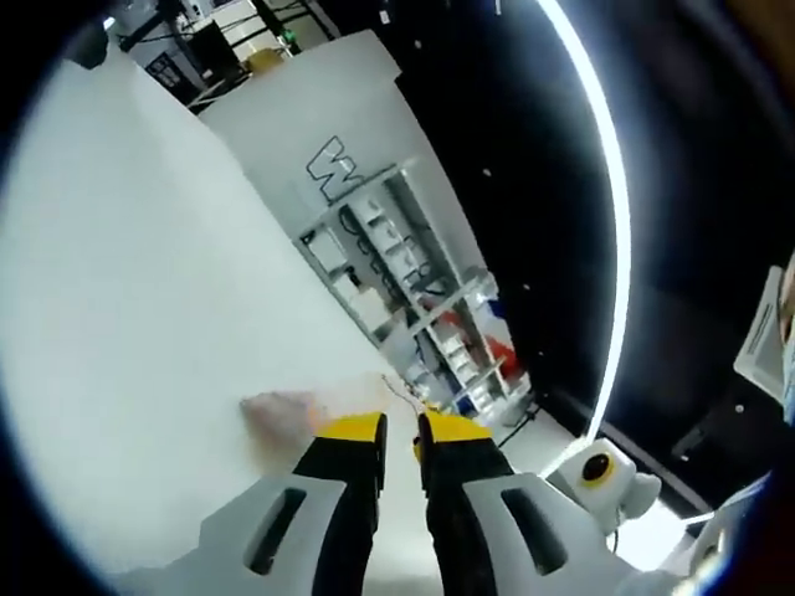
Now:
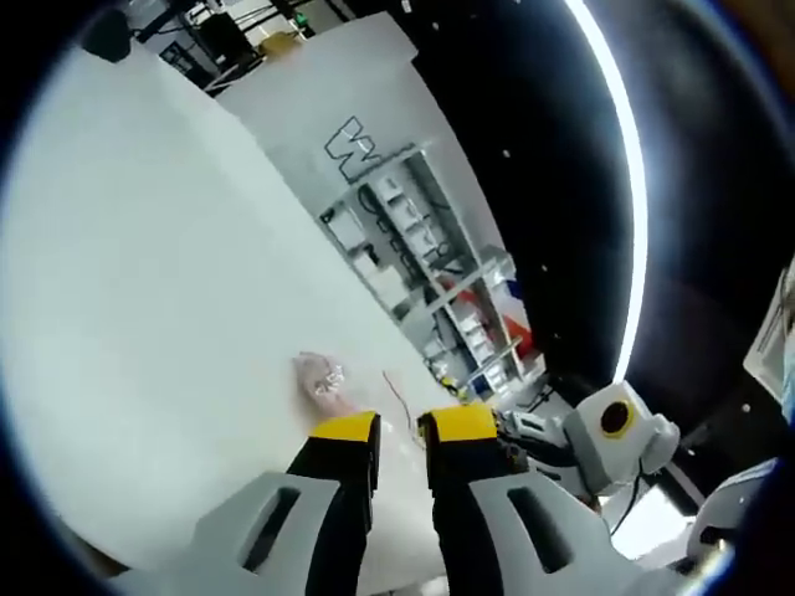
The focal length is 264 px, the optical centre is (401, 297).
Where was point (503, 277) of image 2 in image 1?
[485, 297]
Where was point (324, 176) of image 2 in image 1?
[305, 197]
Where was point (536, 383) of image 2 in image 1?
[521, 401]
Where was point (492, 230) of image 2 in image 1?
[473, 250]
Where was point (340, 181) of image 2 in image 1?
[321, 202]
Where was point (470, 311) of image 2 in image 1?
[452, 331]
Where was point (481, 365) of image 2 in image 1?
[465, 386]
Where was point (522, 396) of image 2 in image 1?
[508, 416]
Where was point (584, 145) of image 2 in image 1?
[565, 162]
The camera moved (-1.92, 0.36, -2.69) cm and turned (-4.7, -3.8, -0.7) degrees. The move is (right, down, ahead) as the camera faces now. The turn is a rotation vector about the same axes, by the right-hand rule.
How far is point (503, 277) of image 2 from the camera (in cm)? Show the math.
Match in image 1: (485, 297)
Lens distortion: small
Corrected for the turn = (485, 297) rotated by (4.7, 3.8, 0.7) degrees = (505, 276)
Shift in x = 505 - 503 = 2 px, too small to triangulate
Estimated depth ≈ 339.9 cm
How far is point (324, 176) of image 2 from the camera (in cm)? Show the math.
Match in image 1: (305, 197)
Lens distortion: too large to triangulate
Estimated depth ≈ 247.5 cm
